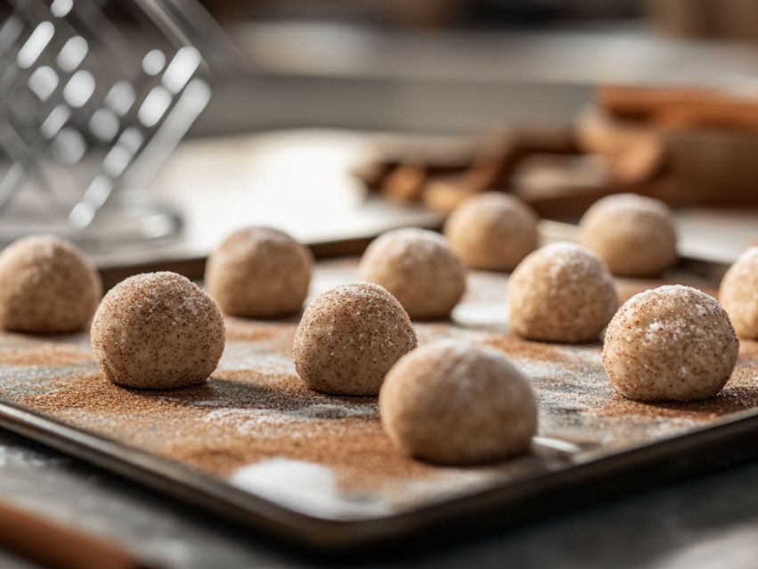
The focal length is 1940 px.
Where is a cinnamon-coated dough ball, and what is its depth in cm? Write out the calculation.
Position in the image: (458, 406)
Edge pixels: (379, 395), (536, 415)
Size in pixels = √((536 − 379)² + (415 − 395)²) = 158 px
Actual size ≈ 3.7 cm
Depth = focal length × actual size / size in pixels = 1940 × 3.7 / 158 = 45.4 cm
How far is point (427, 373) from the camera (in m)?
0.46
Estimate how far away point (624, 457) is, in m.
0.45
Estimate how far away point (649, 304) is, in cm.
52.8
